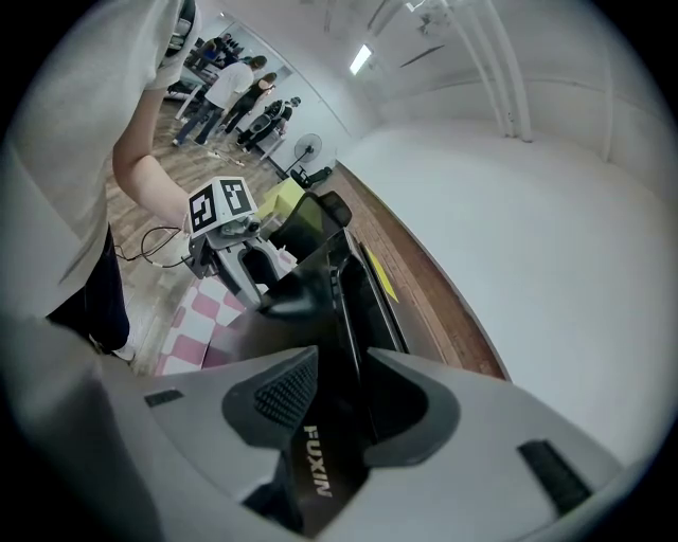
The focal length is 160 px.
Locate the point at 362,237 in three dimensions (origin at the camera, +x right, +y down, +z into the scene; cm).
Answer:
(18.9, -29.6, 149.3)

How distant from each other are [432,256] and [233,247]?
0.887 meters

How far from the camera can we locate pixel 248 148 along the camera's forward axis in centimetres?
312.7

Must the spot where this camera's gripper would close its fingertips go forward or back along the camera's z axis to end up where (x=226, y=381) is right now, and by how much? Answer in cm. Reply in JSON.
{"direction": "back", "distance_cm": 5.5}

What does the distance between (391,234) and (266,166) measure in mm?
4088

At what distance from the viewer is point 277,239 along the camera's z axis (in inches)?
50.60

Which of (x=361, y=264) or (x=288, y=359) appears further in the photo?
(x=361, y=264)

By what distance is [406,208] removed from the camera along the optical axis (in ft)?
3.732

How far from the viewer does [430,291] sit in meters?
0.823

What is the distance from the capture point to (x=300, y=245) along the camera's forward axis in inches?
54.59

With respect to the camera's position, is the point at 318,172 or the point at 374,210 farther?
the point at 318,172

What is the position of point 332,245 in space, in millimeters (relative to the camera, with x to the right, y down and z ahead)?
(-12, -26, 170)

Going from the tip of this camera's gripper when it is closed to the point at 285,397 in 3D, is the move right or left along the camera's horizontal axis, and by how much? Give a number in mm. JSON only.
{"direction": "left", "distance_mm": 24}

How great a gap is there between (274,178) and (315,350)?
14.878 ft

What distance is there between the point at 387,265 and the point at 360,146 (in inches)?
138.11

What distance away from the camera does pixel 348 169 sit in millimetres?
2712

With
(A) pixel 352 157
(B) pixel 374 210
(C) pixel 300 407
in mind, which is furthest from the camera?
(A) pixel 352 157

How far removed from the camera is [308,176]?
13.500 ft

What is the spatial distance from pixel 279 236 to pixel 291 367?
1.346 meters

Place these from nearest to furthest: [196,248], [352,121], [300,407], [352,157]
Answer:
[300,407], [196,248], [352,157], [352,121]

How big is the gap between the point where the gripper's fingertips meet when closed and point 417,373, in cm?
6.0

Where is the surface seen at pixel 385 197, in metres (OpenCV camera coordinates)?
(0.394, -0.669, 1.398)

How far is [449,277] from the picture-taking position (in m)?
0.685

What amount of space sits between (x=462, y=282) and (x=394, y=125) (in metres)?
3.857

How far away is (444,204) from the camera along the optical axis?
916 millimetres

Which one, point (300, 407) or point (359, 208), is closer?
point (300, 407)

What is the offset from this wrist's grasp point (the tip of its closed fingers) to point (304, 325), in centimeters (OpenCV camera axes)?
(-2.7, -0.2, 3.0)
